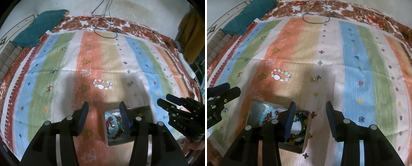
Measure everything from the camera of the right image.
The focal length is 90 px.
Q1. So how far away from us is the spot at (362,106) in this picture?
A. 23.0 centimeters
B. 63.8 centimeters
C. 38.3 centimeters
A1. A

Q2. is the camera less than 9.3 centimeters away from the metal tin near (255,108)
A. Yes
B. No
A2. B

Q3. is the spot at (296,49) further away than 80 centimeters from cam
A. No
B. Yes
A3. A

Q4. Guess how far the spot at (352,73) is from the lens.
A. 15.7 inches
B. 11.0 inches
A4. B

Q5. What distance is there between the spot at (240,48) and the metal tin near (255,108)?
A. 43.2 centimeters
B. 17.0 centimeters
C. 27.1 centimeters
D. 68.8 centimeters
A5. A

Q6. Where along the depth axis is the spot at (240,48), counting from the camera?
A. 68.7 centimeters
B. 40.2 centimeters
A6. B

